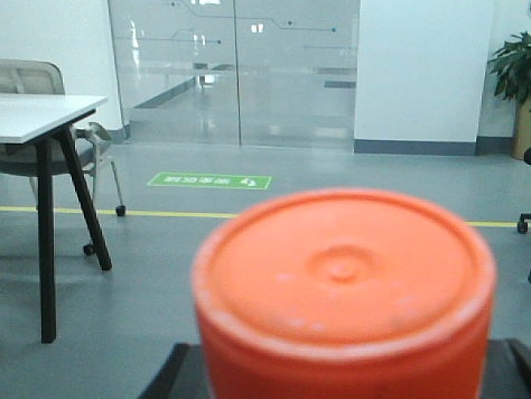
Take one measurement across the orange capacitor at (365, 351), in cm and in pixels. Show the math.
True size ≈ 3.9 cm
Endpoints: (203, 351), (486, 351)
Apparent size = 486 - 203 = 283 px
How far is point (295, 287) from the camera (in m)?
0.077
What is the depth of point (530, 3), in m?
4.052
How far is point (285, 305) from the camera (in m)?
0.074
